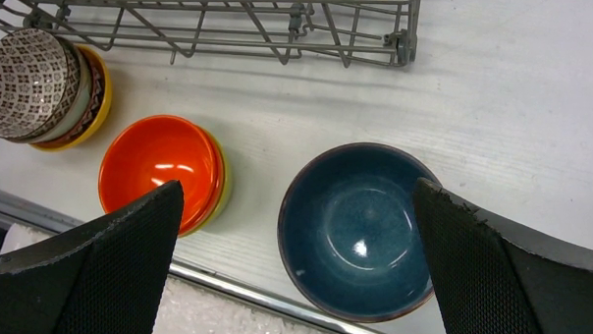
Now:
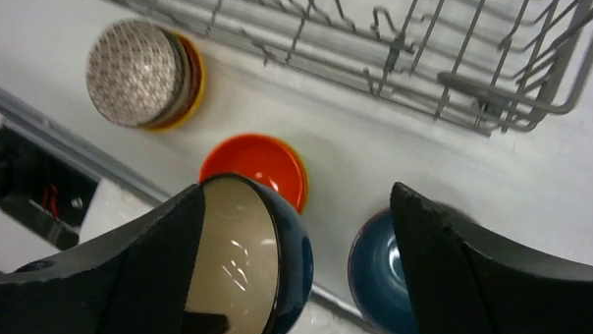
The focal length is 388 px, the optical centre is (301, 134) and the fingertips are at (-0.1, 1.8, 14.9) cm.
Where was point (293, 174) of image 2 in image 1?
[205, 156]
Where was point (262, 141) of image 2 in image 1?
[166, 124]
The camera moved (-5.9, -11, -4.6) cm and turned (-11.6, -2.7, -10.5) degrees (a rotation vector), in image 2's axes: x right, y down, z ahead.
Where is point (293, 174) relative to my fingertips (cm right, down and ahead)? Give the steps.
Same point in image 1: (205, 156)
Lens distortion: small
Without the rotation = (205, 156) rotated by (11.6, 2.7, 10.5) degrees = (228, 61)
Shift in y = 61 - 174 = -113 px
Pixels from centre = 61 - 134 = -73 px
Depth = (focal length × move down - pixels from centre × move ahead) / shift = (388 × (-11) - (-73) × (-4.6)) / (-113) = (-4268 - 335.8) / (-113) = -4603.8 / (-113) = 40.7 cm
Right of the camera = (x - centre x) × depth / focal length = (293 - 301) × 40.7 / 388 = -0.8 cm
Down from the camera = (y - centre y) × depth / focal length = (174 - 134) × 40.7 / 388 = 4.2 cm
From the fingertips = (right, down, depth) - fingertips = (-0.8, 4.2, 40.7) - (-0.1, 1.8, 14.9) = (-0.7, 2.4, 25.8) cm
Between the fingers? no
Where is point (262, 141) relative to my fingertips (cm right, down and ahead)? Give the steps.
Same point in image 1: (166, 124)
Lens distortion: small
Without the rotation = (166, 124) rotated by (11.6, 2.7, 10.5) degrees = (194, 22)
Shift in y = 22 - 141 = -119 px
Pixels from centre = 22 - 134 = -112 px
Depth = (focal length × move down - pixels from centre × move ahead) / shift = (388 × (-11) - (-112) × (-4.6)) / (-119) = (-4268 - 515.2) / (-119) = -4783.2 / (-119) = 40.2 cm
Right of the camera = (x - centre x) × depth / focal length = (262 - 301) × 40.2 / 388 = -4.0 cm
Down from the camera = (y - centre y) × depth / focal length = (141 - 134) × 40.2 / 388 = 0.7 cm
From the fingertips = (right, down, depth) - fingertips = (-4.0, 0.7, 40.2) - (-0.1, 1.8, 14.9) = (-3.9, -1.1, 25.3) cm
Between the fingers? no
